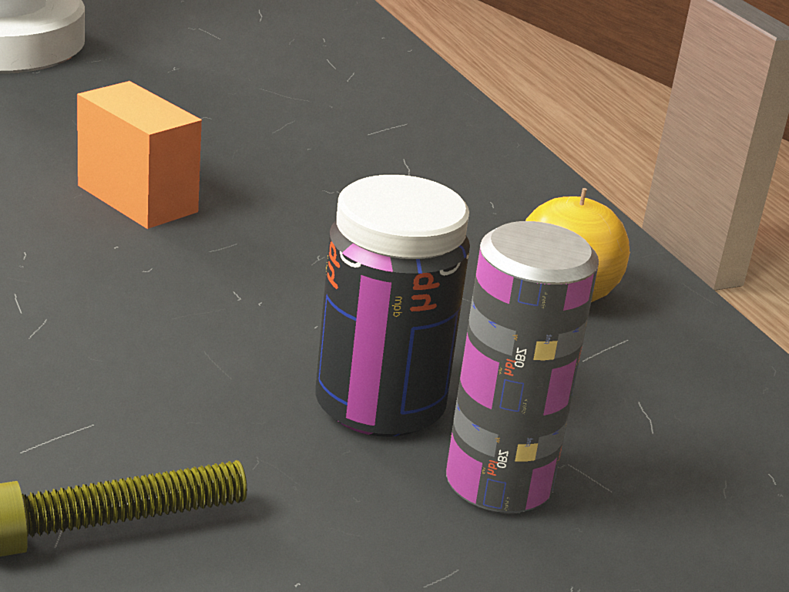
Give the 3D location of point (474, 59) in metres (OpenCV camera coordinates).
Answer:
(0.217, -0.641, 3.861)

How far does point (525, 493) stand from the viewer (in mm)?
669

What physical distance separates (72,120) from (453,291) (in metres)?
0.43

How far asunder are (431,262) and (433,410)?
0.09m

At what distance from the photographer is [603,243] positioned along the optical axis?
0.82m

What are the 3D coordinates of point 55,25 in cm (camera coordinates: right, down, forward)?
(-25.8, -20.6, 108.1)

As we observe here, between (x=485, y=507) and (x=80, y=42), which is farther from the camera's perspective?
(x=80, y=42)

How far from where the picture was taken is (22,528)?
23.71 inches

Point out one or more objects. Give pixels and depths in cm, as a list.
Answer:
- block (139,153): 86.8 cm
- jar (391,304): 67.6 cm

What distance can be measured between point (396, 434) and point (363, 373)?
40 millimetres

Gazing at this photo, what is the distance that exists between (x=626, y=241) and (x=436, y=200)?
189 mm

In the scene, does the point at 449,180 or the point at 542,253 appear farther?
the point at 449,180

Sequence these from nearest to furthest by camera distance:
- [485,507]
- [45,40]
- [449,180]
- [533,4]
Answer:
[485,507] → [449,180] → [45,40] → [533,4]

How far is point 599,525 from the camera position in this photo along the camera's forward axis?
0.68m

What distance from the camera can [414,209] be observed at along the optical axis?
682mm

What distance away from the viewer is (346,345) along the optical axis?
2.286ft

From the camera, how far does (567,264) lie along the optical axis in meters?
0.62

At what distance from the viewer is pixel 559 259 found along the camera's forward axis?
2.036 feet
